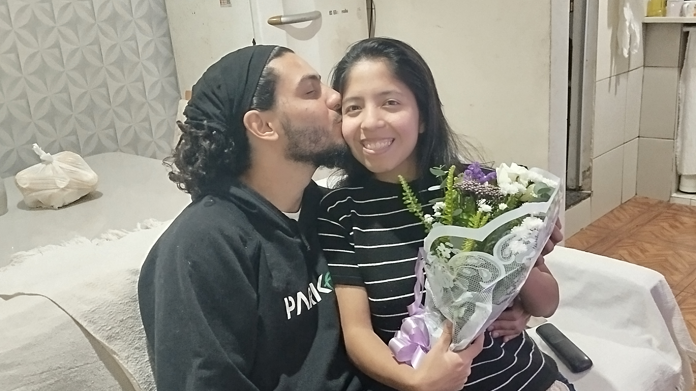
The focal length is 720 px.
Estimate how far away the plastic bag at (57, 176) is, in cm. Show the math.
Endpoints: (15, 176), (97, 176)
Real size ≈ 20.9 cm
Apparent size = 97 - 15 = 82 px
Distance = focal length · real size / apparent size = 720 · 20.9 / 82 = 183.5 cm
